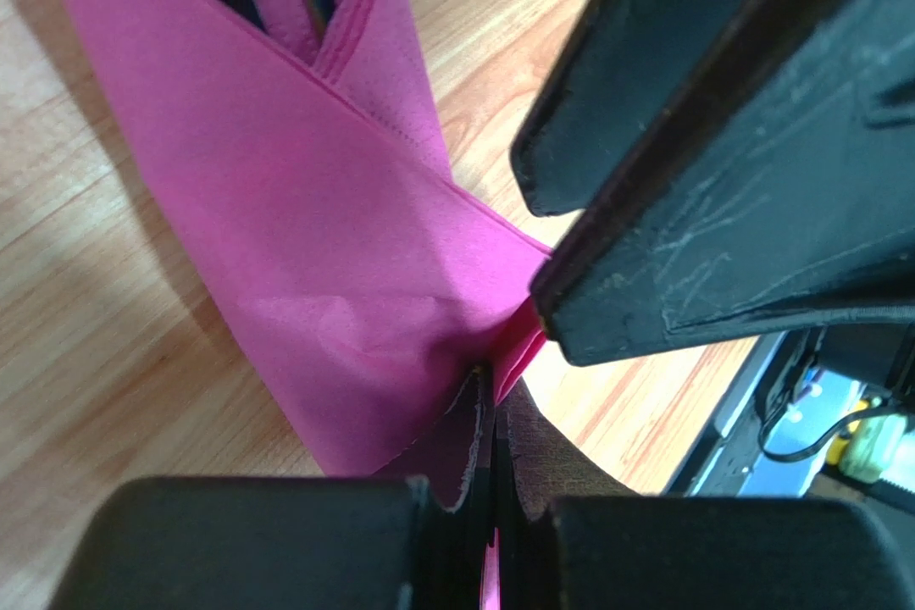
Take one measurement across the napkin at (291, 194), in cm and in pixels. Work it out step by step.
Actual size ~ 5.0 cm
Edge pixels: (188, 253), (435, 112)
Size in pixels = sqrt((435 - 188)**2 + (253 - 112)**2) = 284 px
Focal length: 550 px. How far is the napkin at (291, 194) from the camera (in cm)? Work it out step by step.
Depth = focal length * actual size / size in pixels = 550 * 5.0 / 284 = 9.7 cm
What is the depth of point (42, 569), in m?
0.09
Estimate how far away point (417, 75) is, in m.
0.10
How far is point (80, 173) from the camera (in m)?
0.07
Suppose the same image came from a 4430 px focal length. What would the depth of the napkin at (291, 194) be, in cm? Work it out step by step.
Depth = focal length * actual size / size in pixels = 4430 * 5.0 / 284 = 78.0 cm
